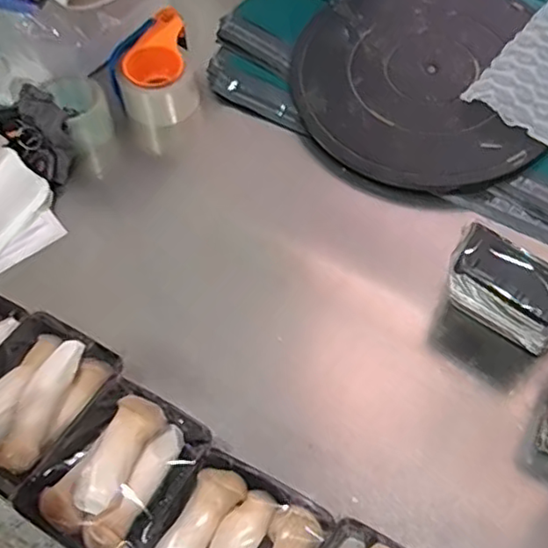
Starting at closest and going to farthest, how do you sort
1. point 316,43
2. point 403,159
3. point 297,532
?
point 297,532 < point 403,159 < point 316,43

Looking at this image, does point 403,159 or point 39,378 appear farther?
point 403,159

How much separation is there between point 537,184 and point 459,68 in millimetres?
210

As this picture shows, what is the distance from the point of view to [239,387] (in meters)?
0.67

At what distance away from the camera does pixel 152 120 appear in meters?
0.87

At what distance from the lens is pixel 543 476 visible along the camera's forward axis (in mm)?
612

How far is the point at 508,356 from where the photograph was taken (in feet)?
2.20

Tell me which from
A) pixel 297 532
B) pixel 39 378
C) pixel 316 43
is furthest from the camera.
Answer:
pixel 316 43

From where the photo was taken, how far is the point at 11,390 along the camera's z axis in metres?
0.62

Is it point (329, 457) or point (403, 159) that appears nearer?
point (329, 457)

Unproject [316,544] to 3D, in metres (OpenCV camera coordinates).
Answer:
(0.038, 0.232, 0.527)

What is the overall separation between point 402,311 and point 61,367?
1.212 feet

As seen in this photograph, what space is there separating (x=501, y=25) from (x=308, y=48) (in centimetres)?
28.8

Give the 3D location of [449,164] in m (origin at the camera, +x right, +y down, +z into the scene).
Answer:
(0.234, -0.145, 0.802)

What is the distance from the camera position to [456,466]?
0.62 m

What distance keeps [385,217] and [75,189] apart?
1.333 ft

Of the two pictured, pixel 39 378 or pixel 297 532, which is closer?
pixel 297 532

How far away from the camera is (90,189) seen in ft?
2.82

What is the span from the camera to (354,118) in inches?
33.48

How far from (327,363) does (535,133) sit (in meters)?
0.41

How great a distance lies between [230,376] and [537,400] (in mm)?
336

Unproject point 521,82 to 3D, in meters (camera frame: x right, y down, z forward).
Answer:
(0.336, -0.259, 0.811)

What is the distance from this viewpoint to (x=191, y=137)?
0.90 metres
